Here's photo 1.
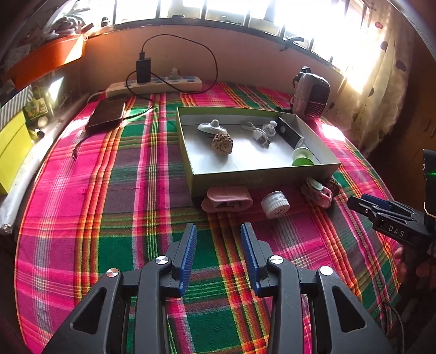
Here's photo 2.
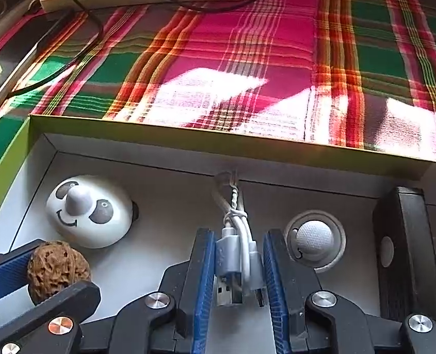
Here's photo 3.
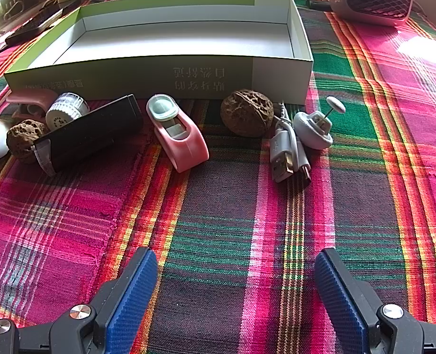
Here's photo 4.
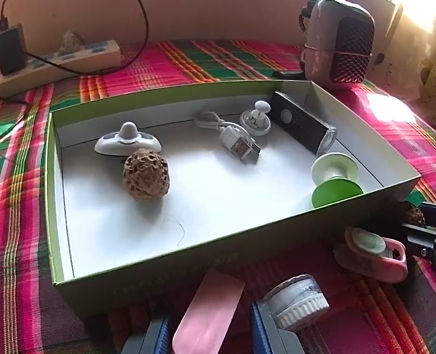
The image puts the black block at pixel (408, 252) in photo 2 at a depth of 3.9 in.
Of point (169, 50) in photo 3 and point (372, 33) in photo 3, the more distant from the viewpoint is point (372, 33) in photo 3.
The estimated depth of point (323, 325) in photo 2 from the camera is 2.8 in.
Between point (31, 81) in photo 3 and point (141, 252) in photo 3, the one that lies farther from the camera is point (31, 81) in photo 3.
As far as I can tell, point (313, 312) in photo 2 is 2.9 in from the camera.
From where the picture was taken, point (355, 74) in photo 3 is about 8.6 in away.
